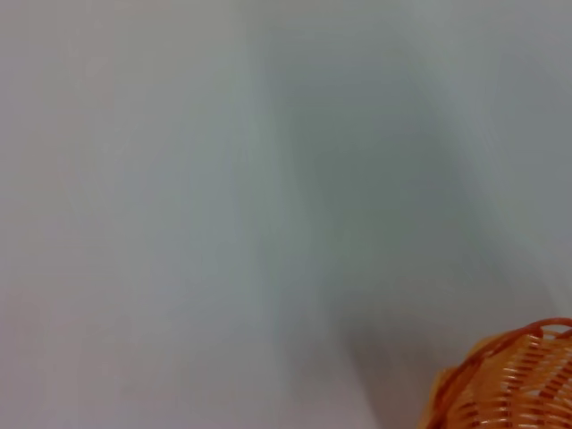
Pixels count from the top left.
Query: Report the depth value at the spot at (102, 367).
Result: That's 23 centimetres.
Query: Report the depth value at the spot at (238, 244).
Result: That's 27 centimetres.
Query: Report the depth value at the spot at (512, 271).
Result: That's 31 centimetres.
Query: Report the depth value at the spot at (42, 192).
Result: That's 25 centimetres.
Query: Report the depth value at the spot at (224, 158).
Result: That's 28 centimetres.
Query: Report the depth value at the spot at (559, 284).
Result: That's 32 centimetres.
